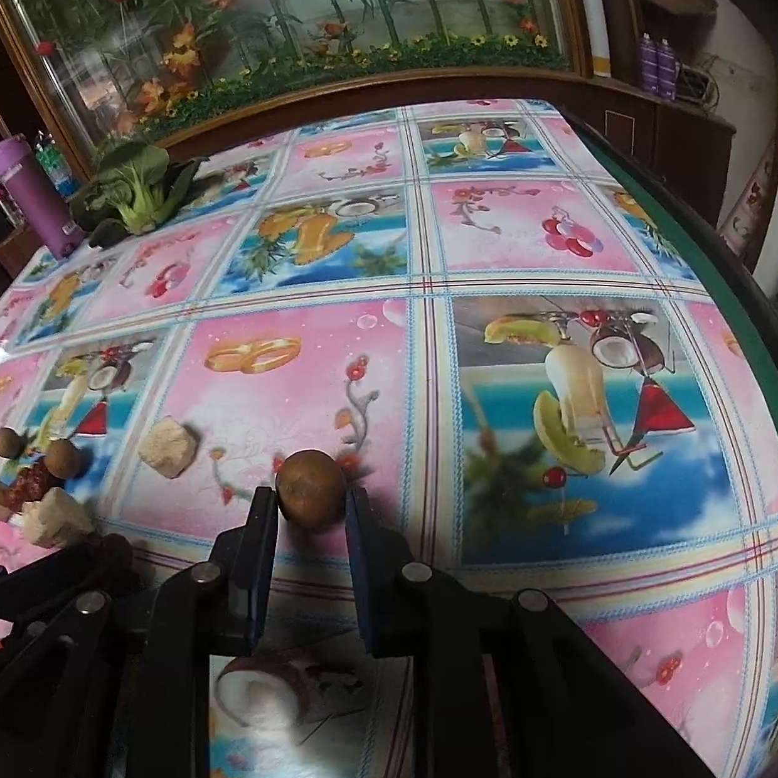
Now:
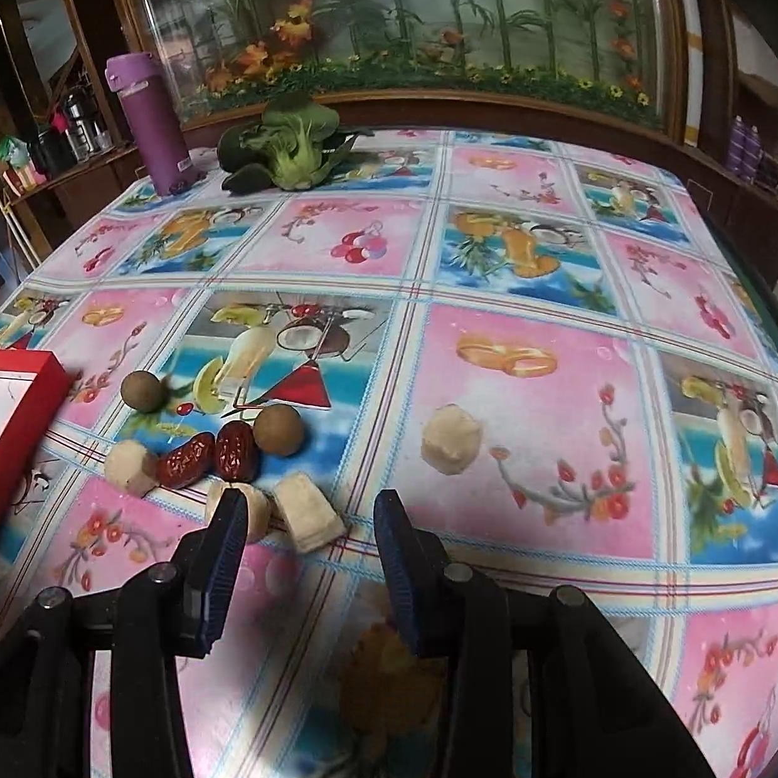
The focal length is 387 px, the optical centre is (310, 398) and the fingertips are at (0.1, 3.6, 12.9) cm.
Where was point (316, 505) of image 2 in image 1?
[52, 513]
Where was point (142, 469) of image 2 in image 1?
out of view
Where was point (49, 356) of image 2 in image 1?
out of view
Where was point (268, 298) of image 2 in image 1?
[92, 347]
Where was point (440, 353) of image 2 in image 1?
[192, 367]
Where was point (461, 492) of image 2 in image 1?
[177, 493]
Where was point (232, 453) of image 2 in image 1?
[34, 481]
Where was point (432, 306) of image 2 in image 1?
[199, 323]
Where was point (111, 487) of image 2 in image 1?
out of view
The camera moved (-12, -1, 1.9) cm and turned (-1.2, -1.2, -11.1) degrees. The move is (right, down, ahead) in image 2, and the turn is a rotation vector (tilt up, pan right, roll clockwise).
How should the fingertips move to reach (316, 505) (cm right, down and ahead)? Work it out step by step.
Match in image 1: (52, 513)
Lens distortion: too large to triangulate
Estimated depth ≈ 12.5 cm
Right of the camera = (x − centre x) × depth ÷ focal length = (316 − 310) × 12.5 ÷ 387 = 0.2 cm
Down from the camera = (y − centre y) × depth ÷ focal length = (505 − 398) × 12.5 ÷ 387 = 3.5 cm
From the fingertips = (right, down, depth) − fingertips = (0.2, 3.5, 12.5) − (0.1, 3.6, 12.9) = (0.1, -0.1, -0.4) cm
Between the fingers? yes
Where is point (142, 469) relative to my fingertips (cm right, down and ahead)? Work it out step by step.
Match in image 1: out of view, so can't triangulate
Estimated depth ≈ 15.4 cm
Right of the camera ≈ -7.3 cm
Down from the camera ≈ 3.1 cm
From the fingertips = (right, down, depth) − fingertips = (-7.3, 3.1, 15.4) − (0.1, 3.6, 12.9) = (-7.4, -0.5, 2.5) cm
Between the fingers? no
